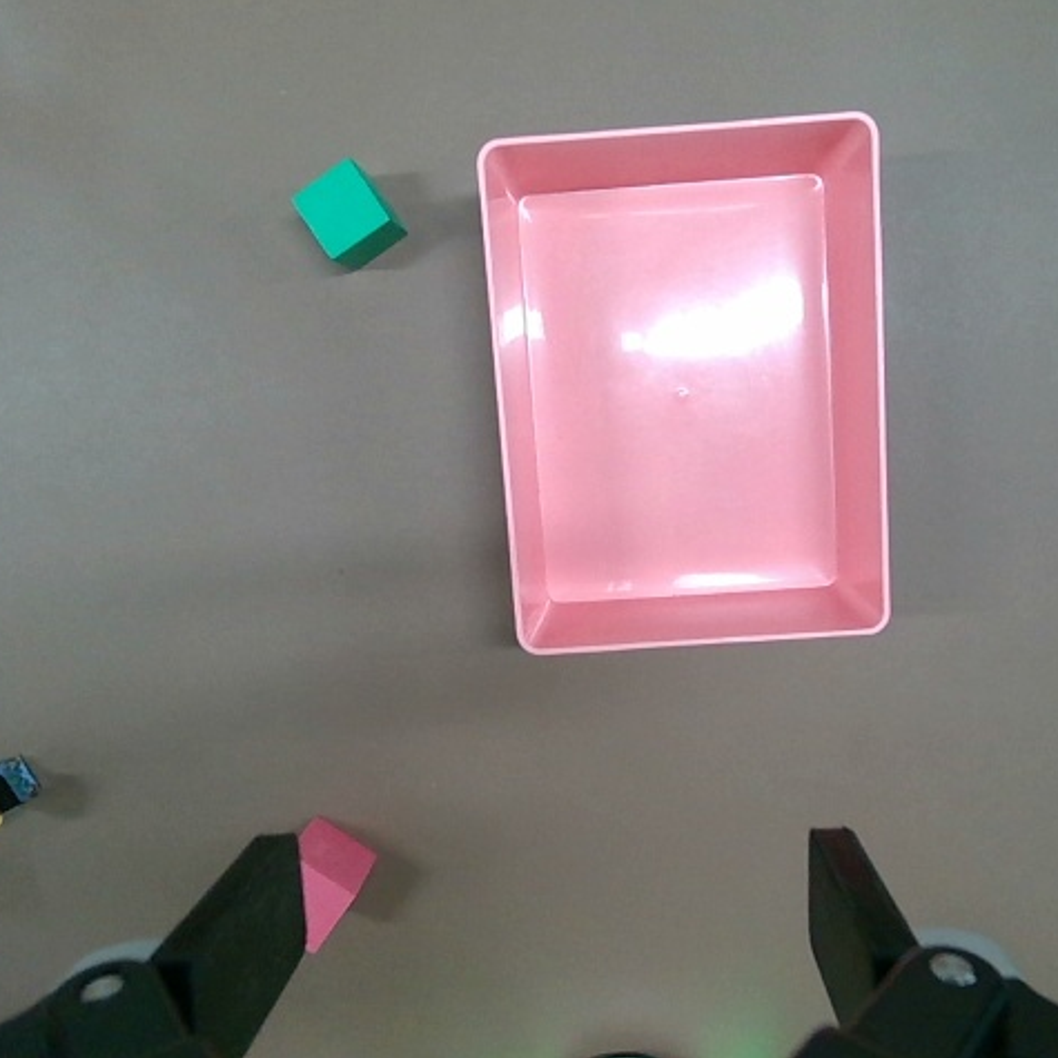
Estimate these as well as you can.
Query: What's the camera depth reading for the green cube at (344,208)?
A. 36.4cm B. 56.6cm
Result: B
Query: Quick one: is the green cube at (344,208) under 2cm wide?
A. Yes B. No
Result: B
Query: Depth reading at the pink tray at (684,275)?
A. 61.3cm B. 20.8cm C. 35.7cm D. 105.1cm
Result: A
